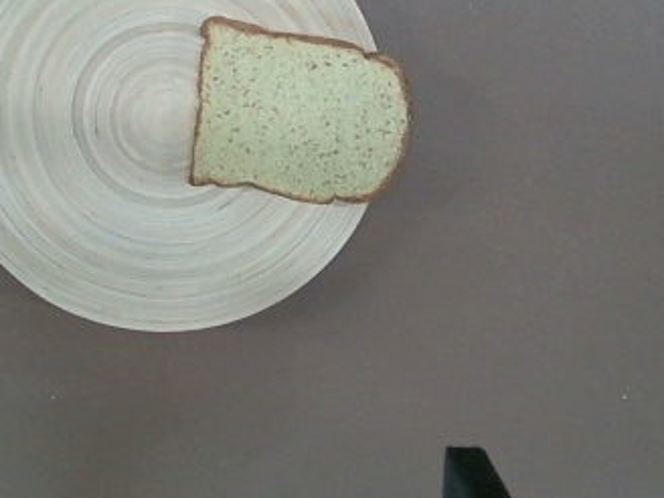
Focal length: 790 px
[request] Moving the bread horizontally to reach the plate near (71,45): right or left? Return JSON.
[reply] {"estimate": "left"}
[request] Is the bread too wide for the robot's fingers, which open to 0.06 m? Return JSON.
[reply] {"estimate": true}
